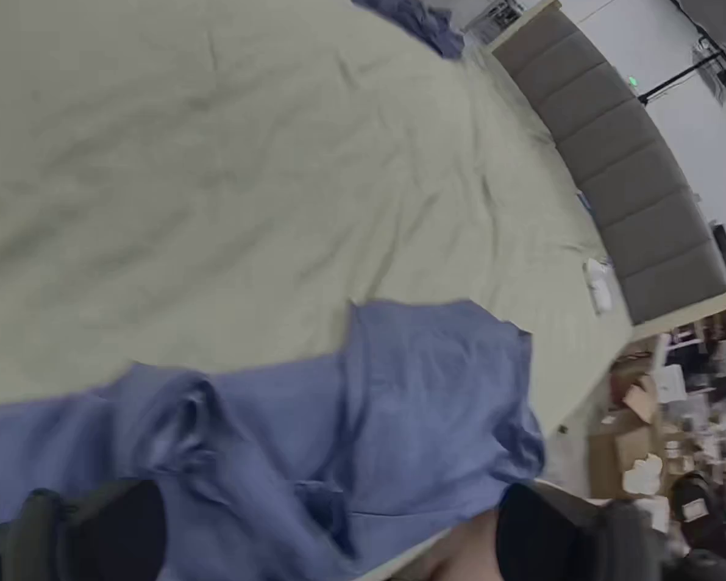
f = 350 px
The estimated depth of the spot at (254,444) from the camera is 6.1 inches.
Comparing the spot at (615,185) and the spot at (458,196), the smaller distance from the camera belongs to the spot at (458,196).
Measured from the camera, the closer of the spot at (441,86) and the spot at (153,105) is the spot at (153,105).
